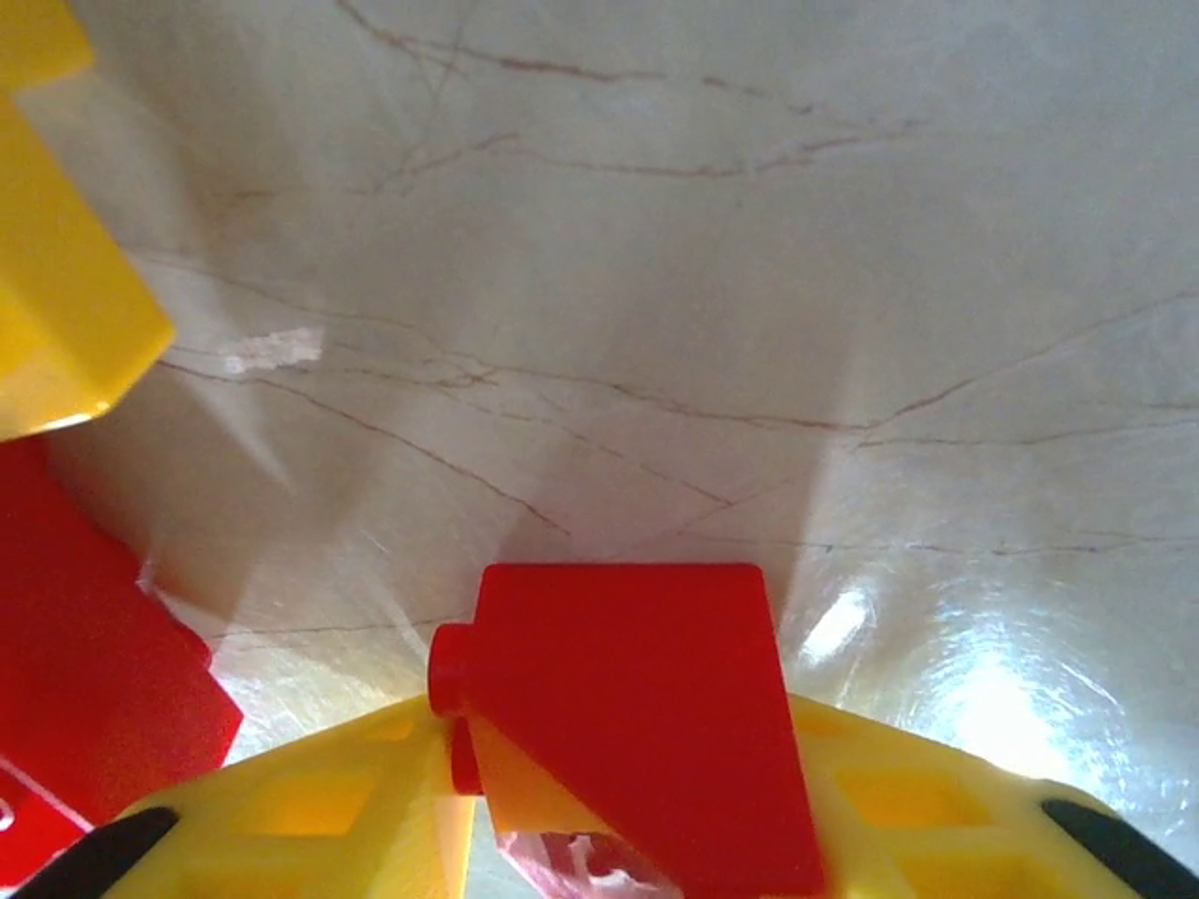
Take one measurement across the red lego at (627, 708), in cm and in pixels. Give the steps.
True span ≈ 2.6 cm
Edges: (627, 564), (627, 840)
Apparent span = 840 − 564 = 276 px
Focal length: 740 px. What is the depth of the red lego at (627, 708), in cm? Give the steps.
Depth = focal length × true span / apparent span = 740 × 2.6 / 276 = 7.0 cm
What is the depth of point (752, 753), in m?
0.062
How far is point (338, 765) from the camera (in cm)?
7.1
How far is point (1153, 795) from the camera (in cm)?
10.2
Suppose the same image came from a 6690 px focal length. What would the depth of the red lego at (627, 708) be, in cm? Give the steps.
Depth = focal length × true span / apparent span = 6690 × 2.6 / 276 = 63.0 cm
